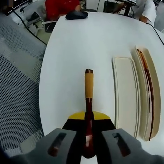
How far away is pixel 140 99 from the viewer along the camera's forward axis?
116 millimetres

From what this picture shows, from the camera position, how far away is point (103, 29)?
18.4 cm

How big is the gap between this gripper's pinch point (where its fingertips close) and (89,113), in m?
0.02

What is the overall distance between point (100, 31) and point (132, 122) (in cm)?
26.2

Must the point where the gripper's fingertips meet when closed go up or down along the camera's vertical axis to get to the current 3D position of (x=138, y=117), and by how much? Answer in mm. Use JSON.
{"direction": "down", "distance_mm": 26}

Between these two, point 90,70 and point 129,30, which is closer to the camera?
point 90,70

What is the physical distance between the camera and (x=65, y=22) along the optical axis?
0.22 meters

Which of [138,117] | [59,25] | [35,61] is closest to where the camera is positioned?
[138,117]

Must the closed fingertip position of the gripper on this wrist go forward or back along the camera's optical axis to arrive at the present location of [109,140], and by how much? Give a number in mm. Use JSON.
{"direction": "back", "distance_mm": 83}

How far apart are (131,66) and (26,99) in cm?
26.0

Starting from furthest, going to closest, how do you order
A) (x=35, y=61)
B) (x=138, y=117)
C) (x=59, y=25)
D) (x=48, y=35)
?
(x=48, y=35) → (x=59, y=25) → (x=35, y=61) → (x=138, y=117)

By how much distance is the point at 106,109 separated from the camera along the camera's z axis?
0.401 ft

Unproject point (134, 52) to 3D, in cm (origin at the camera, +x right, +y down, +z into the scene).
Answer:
(13.7, -8.0, 14.3)

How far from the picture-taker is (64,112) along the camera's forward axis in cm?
12.9

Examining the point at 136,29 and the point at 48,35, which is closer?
the point at 136,29

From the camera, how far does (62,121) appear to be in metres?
0.12

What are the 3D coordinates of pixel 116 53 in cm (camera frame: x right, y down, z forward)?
(8.4, -6.9, 15.2)

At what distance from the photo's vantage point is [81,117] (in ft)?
0.29

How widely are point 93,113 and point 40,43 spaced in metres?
0.23

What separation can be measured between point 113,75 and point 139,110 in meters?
0.10

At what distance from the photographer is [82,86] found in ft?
0.46

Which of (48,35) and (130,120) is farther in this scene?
(48,35)

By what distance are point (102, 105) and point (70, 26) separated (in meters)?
0.27

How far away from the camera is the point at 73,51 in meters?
0.17

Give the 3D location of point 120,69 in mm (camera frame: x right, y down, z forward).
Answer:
(83, -28, 139)

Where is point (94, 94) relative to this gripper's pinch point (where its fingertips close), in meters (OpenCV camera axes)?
(0.003, -0.029, 0.004)

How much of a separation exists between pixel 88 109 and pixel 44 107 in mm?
94
